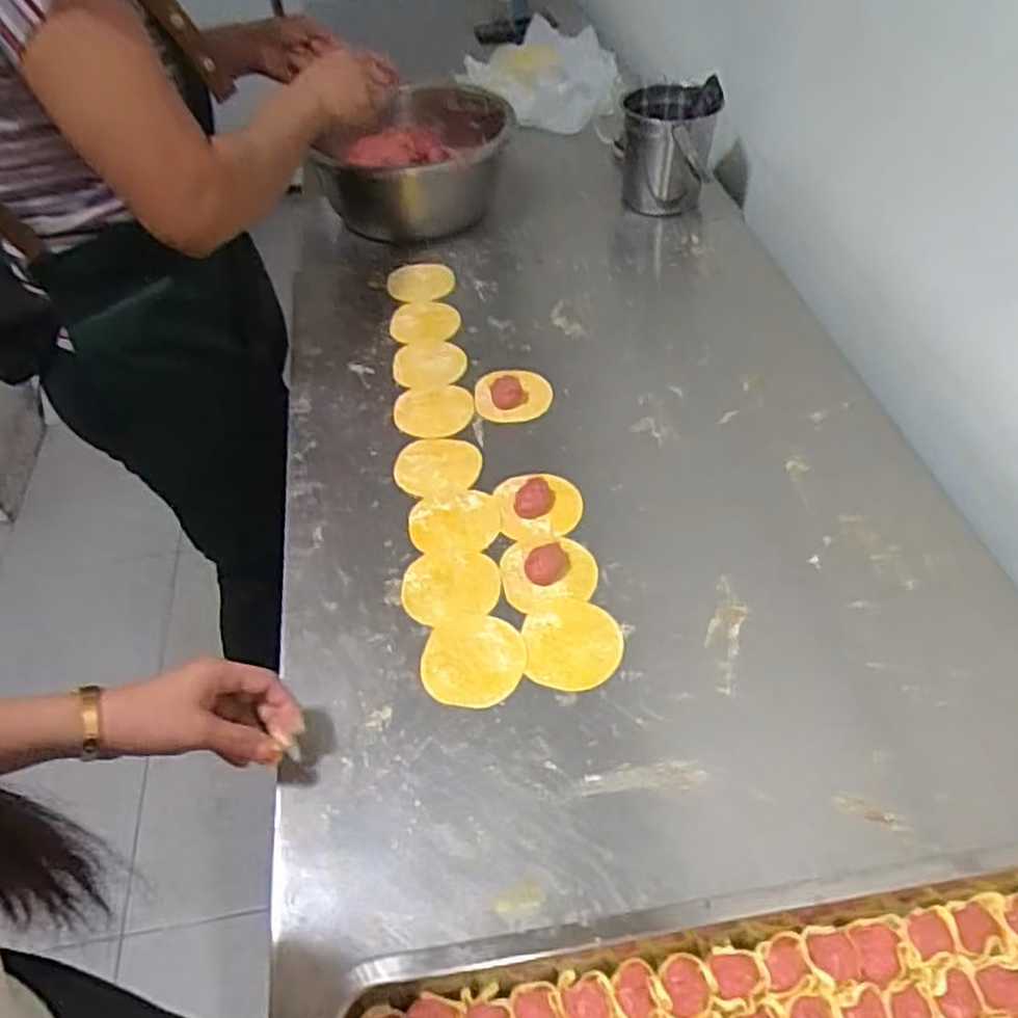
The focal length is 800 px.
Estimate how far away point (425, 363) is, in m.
0.898
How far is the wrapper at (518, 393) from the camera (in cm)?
85.3
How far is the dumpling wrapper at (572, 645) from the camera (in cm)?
64.4
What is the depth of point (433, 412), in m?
0.842
